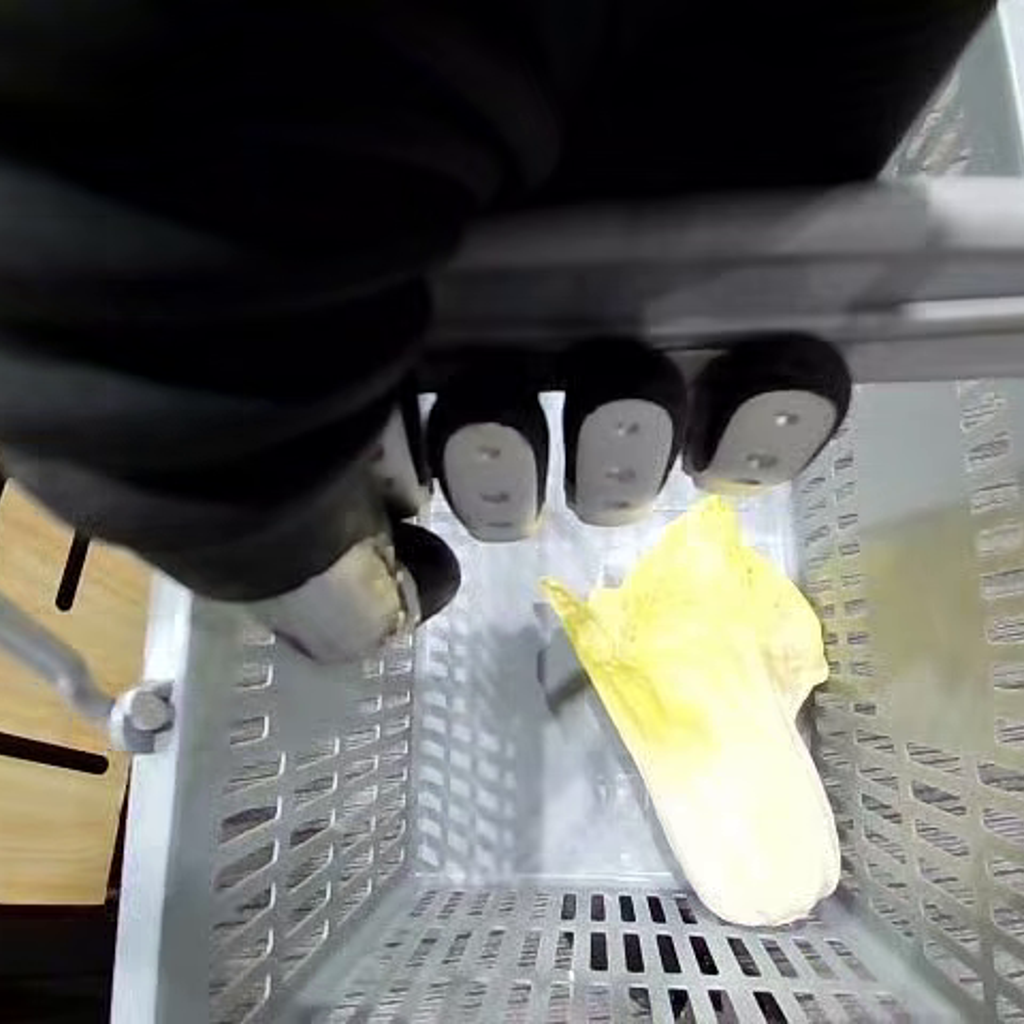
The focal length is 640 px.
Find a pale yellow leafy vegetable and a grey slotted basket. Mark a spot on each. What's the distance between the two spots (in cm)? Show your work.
Pale yellow leafy vegetable: at (702, 651), depth ≈ 28.2 cm
Grey slotted basket: at (414, 837), depth ≈ 32.2 cm
Difference across the image ≈ 16.5 cm
Depth difference = 32.2 - 28.2 = 4.0 cm
Distance = sqrt(difference across the image^2 + depth difference^2) = sqrt(16.5^2 + 4.0^2) = 17.0 cm
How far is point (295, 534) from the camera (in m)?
0.069
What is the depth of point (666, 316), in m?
0.078
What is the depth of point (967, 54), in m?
0.160
